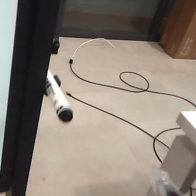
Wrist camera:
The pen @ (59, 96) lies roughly 18.5 cm from the fingertips.
